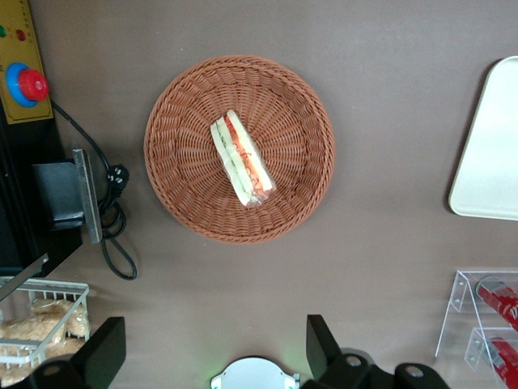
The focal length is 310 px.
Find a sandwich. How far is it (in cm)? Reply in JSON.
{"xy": [241, 158], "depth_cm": 44.5}
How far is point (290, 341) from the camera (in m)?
0.667
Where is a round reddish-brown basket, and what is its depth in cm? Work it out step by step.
Location: (187, 97)
Edge pixels: (143, 149), (334, 149)
Apparent span = 334 − 143 = 191 px
Physical span ≈ 29.1 cm
Distance = focal length × physical span / apparent span = 310 × 29.1 / 191 = 47.2 cm
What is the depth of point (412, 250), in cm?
59.6
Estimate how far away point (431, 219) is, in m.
0.576
